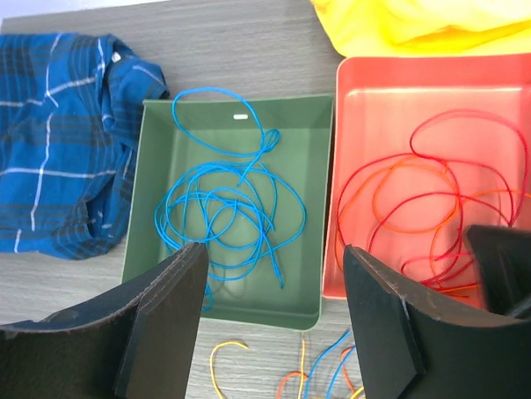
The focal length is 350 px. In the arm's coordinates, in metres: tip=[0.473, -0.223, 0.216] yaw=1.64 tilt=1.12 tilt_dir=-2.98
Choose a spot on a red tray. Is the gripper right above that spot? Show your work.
Red tray: at (385, 95)
Where the gripper would land: (313, 276)
Offset right in the picture: about 0.076 m
Offset up in the picture: about 0.169 m
Picture right, in the arm's axes = (cos(yaw), sin(yaw)) = (cos(1.64), sin(1.64)) = (-0.069, 0.998)
Picture up, in the arm's axes = (-sin(yaw), cos(yaw)) = (-0.998, -0.069)
Move = offset right * picture right + offset up * picture up = 0.076 * (-0.069, 0.998) + 0.169 * (-0.998, -0.069) = (-0.174, 0.064) m
Target = tip + move = (0.473, -0.223) + (-0.174, 0.064) = (0.299, -0.159) m
Distance to move = sqrt((-0.174)^2 + 0.064^2) = 0.185 m
Lined up (within 0.02 m)? 0.185 >= 0.02, so no
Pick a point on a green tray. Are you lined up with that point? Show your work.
Green tray: at (255, 299)
Where the gripper would land: (313, 276)
Offset right in the picture: about -0.058 m
Offset up in the picture: about -0.021 m
Picture right, in the arm's axes = (cos(yaw), sin(yaw)) = (cos(1.64), sin(1.64)) = (-0.069, 0.998)
Picture up, in the arm's axes = (-sin(yaw), cos(yaw)) = (-0.998, -0.069)
Move = offset right * picture right + offset up * picture up = -0.058 * (-0.069, 0.998) + (-0.021) * (-0.998, -0.069) = (0.025, -0.056) m
Target = tip + move = (0.473, -0.223) + (0.025, -0.056) = (0.498, -0.279) m
Distance to move = sqrt(0.025^2 + (-0.056)^2) = 0.061 m
Lined up (within 0.02 m)? 0.061 >= 0.02, so no
